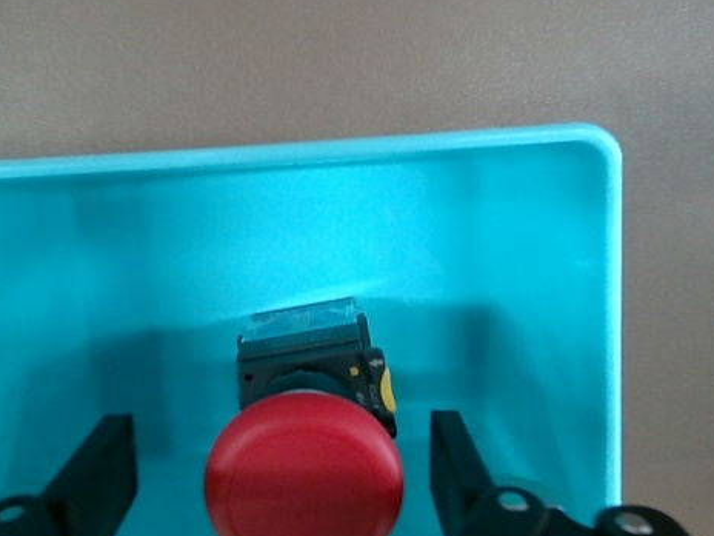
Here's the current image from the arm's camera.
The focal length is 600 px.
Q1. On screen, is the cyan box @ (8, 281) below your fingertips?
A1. No

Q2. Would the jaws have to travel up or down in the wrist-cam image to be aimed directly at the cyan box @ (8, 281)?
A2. Up

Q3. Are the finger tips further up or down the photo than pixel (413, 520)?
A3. Up

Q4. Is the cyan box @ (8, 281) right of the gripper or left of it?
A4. Left

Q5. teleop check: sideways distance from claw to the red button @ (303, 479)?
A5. 0.7 centimetres to the right

